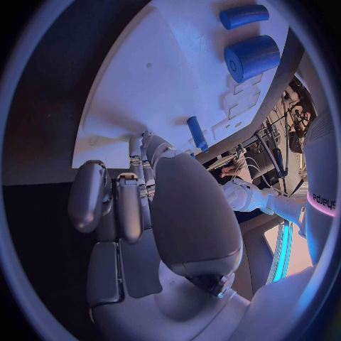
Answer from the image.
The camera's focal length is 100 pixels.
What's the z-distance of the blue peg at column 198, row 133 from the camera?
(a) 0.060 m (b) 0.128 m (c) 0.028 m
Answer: (b) 0.128 m
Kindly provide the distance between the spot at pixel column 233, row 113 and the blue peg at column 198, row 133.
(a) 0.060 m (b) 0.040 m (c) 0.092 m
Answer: (c) 0.092 m
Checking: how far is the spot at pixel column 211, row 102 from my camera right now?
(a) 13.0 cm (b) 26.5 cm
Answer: (a) 13.0 cm
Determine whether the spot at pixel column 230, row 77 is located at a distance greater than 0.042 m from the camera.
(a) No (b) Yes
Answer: (b) Yes
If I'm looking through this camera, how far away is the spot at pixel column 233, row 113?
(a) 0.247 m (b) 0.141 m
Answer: (b) 0.141 m
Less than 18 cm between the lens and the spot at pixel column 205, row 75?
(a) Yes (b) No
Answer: (a) Yes
